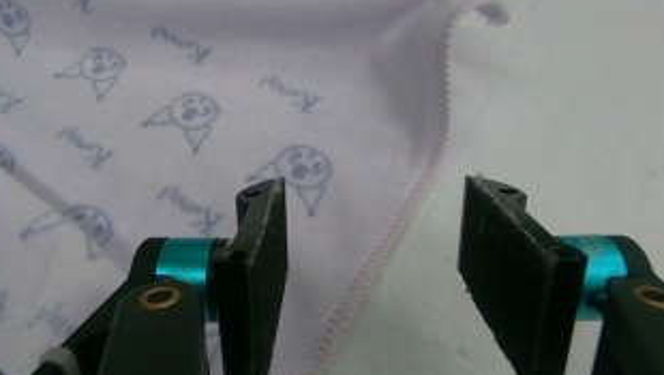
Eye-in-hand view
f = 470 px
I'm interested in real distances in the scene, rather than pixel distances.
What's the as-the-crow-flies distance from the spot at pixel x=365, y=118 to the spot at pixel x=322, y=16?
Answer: Estimated: 4.5 centimeters.
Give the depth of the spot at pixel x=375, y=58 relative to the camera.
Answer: Around 18.5 centimeters.
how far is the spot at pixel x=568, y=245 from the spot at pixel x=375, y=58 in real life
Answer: They're about 12.8 centimeters apart.
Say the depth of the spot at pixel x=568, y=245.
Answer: Roughly 7.4 centimeters from the viewpoint.
